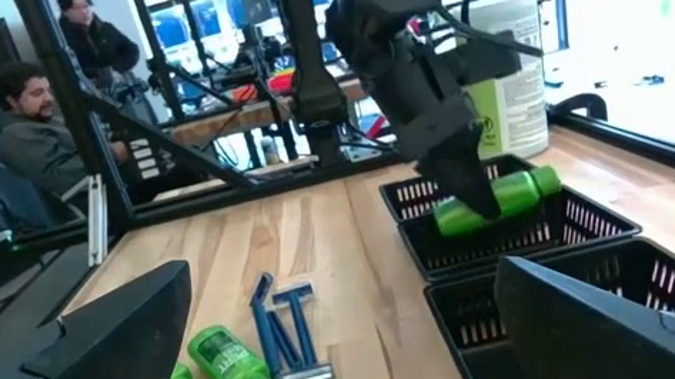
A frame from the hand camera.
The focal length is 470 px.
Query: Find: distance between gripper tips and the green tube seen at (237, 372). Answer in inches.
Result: 10.0
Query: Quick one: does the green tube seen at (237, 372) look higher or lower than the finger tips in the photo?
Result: lower
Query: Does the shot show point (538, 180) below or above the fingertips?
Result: above
